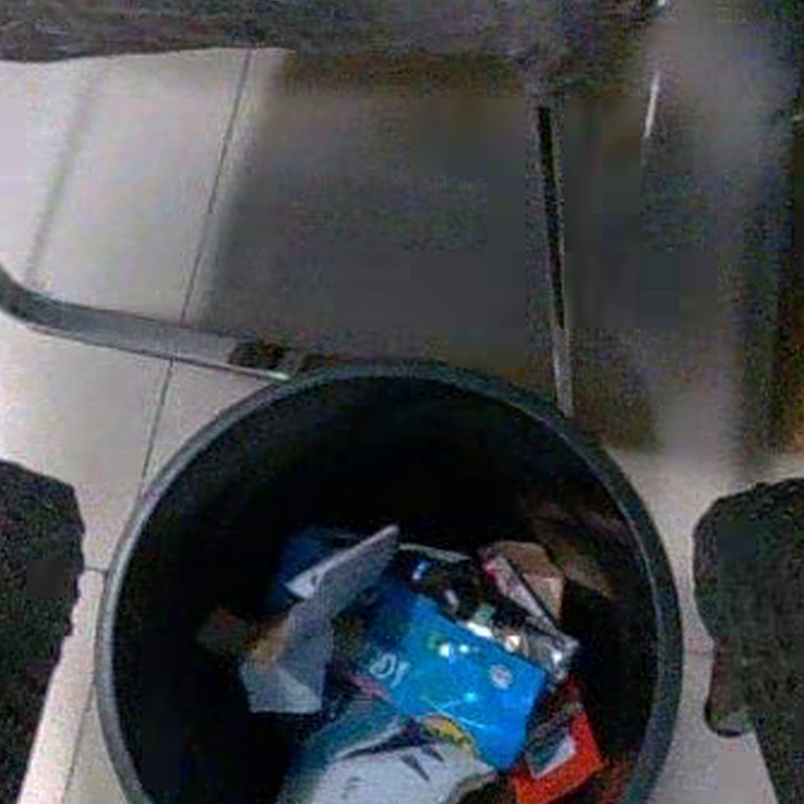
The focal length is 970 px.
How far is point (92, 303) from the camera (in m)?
0.852
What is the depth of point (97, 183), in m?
0.897
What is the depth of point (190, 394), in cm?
80.0
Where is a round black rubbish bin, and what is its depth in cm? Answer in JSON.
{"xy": [262, 469], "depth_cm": 54.0}
